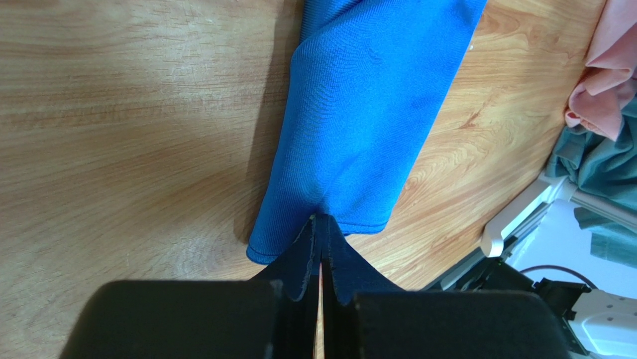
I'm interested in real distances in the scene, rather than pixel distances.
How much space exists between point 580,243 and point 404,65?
2.558 ft

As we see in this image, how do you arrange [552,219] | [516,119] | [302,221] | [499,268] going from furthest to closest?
[552,219], [499,268], [516,119], [302,221]

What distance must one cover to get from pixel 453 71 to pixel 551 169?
386 mm

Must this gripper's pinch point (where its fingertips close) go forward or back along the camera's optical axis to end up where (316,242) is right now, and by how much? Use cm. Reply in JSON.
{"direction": "back", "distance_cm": 4.0}

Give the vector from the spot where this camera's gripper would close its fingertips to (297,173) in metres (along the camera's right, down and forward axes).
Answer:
(-0.009, -0.022, -0.026)

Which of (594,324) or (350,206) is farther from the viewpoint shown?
(594,324)

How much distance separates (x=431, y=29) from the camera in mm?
132

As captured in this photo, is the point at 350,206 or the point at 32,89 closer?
the point at 32,89

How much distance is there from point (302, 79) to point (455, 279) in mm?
413

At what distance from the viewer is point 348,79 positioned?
0.379 ft

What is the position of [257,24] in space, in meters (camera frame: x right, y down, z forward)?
(-0.020, -0.047, 0.095)

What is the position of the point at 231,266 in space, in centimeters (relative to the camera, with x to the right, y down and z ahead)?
(-4.0, 3.6, 14.0)

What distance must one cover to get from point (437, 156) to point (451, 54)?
0.08 m

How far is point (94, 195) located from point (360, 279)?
7.6cm

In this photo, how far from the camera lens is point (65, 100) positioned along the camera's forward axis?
75 millimetres

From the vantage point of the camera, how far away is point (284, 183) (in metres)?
0.12

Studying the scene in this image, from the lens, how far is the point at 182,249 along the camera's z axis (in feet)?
0.39

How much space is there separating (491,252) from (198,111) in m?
0.39

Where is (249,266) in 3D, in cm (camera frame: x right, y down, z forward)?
(-3.4, 3.8, 14.8)

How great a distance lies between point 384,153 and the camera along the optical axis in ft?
0.49

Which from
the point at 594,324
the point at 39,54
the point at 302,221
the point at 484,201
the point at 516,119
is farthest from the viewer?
the point at 594,324

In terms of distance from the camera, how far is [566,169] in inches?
17.55

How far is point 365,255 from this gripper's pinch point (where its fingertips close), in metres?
0.08

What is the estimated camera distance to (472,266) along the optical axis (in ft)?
1.50

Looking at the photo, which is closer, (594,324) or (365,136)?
(365,136)

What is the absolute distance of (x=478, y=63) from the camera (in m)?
0.19

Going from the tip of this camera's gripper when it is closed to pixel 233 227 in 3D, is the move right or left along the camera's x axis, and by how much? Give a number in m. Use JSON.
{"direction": "left", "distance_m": 0.035}
